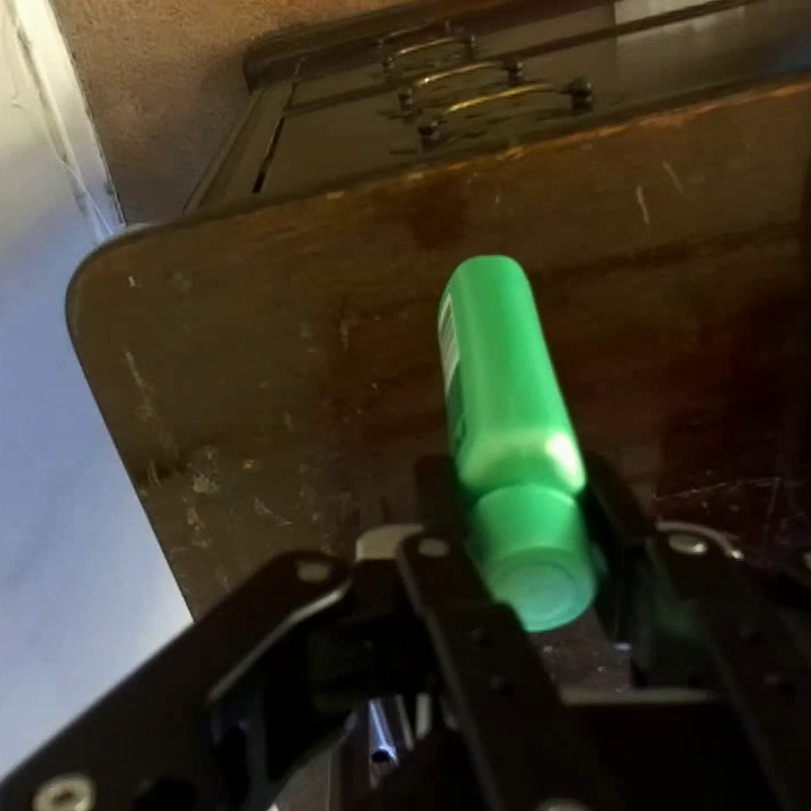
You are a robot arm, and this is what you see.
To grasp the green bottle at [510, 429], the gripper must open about 0.9 in.
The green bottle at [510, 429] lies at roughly 6.2 in from the camera.
